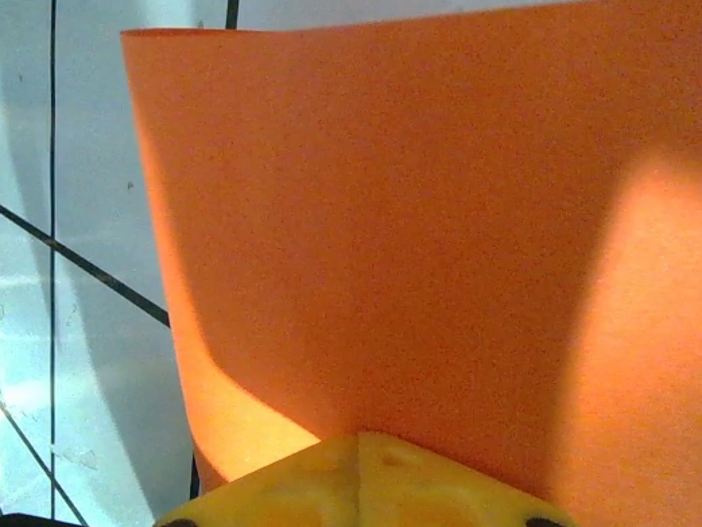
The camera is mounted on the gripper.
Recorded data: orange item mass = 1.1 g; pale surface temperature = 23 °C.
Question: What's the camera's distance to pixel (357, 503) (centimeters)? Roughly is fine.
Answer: 7

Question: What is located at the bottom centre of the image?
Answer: It is the yellow gripper, which appears to consist of two parts meeting in the middle.

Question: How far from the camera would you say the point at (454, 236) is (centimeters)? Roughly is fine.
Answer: 8

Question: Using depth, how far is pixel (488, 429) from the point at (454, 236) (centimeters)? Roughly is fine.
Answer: 3

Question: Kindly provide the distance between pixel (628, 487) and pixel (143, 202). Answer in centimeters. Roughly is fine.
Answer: 13

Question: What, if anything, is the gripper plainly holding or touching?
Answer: Nothing that can be clearly determined.

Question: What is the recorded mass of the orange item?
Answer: The recorded mass of the orange item is 1.1 g.

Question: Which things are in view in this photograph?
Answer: A flat orange sheet-like item, a pale surface with dark lines, and part of a yellow gripper are in view.

